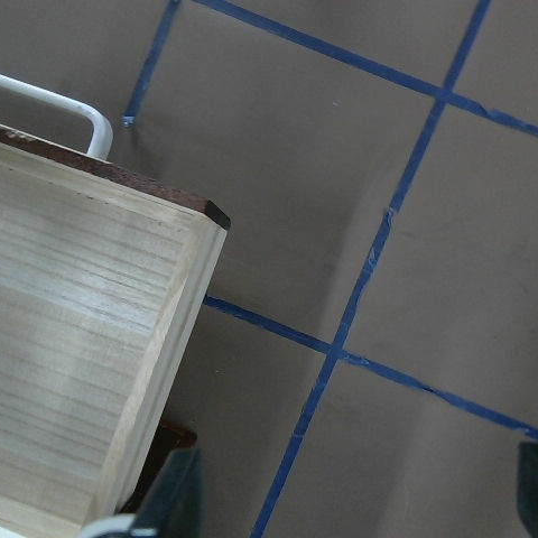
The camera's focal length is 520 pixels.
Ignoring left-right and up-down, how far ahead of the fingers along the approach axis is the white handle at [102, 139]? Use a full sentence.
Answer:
In the pointing direction, the distance still to close between the jaws and the white handle at [102, 139] is 7.1 inches.
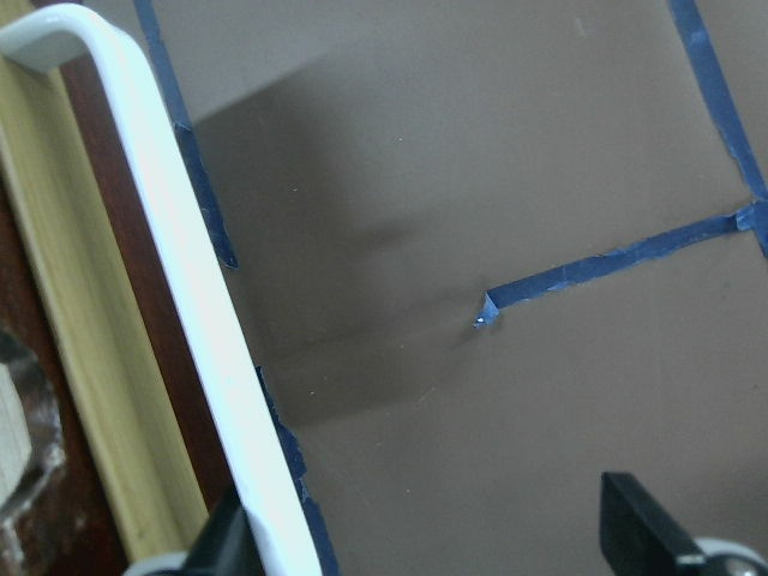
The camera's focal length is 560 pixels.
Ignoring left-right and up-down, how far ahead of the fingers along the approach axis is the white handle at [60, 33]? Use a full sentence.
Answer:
In the pointing direction, the distance still to close between the jaws and the white handle at [60, 33] is 0.6 inches.
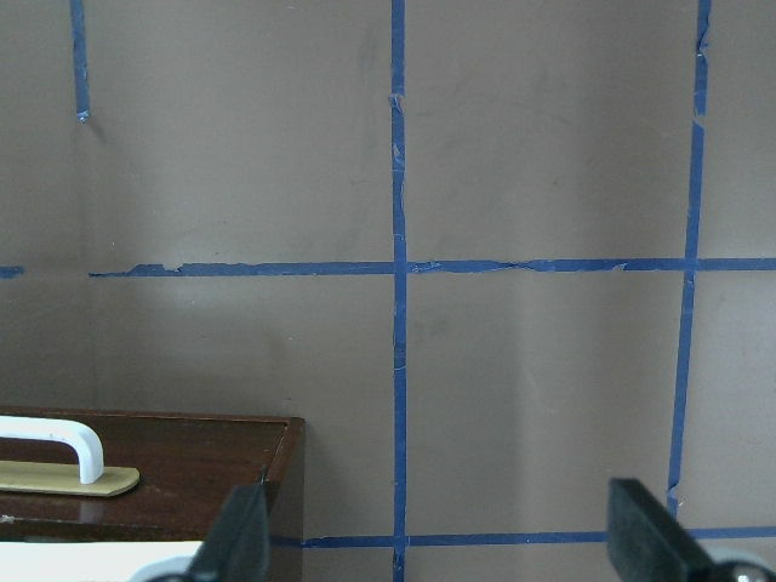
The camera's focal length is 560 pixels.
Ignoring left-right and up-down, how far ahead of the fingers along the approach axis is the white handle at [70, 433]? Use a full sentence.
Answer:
In the pointing direction, the distance still to close between the jaws and the white handle at [70, 433] is 5.6 inches.
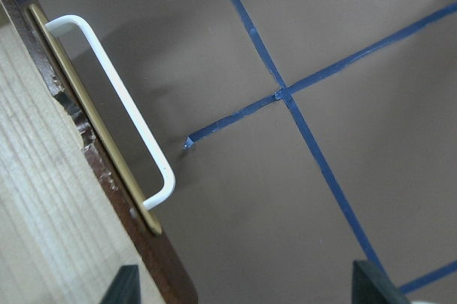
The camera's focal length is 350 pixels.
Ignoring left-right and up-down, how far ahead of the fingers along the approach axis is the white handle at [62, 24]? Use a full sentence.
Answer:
In the pointing direction, the distance still to close between the jaws and the white handle at [62, 24] is 5.2 inches.
